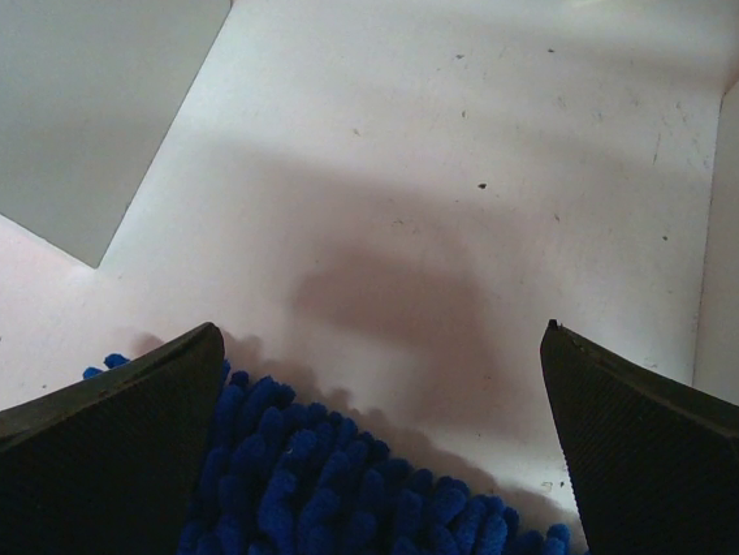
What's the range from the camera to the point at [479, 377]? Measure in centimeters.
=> 18.5 centimeters.
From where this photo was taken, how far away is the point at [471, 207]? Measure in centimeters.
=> 20.8 centimeters.
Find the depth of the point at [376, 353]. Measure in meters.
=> 0.191 meters.
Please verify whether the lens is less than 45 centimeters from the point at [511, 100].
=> Yes.
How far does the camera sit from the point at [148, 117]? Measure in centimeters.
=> 21.9 centimeters.
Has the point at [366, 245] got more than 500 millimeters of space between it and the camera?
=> No.
